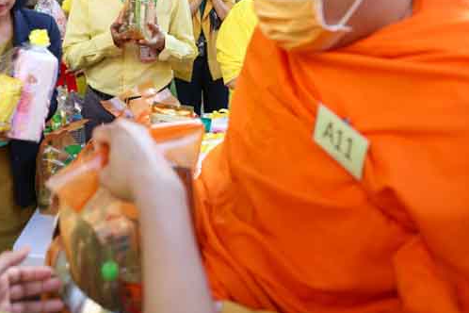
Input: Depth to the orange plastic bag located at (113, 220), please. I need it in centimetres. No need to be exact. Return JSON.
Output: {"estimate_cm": 86}
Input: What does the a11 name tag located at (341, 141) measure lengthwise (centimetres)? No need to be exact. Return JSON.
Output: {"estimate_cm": 10}
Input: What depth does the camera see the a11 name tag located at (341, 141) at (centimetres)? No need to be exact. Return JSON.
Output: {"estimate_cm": 85}
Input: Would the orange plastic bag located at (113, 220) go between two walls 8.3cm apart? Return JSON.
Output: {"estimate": false}
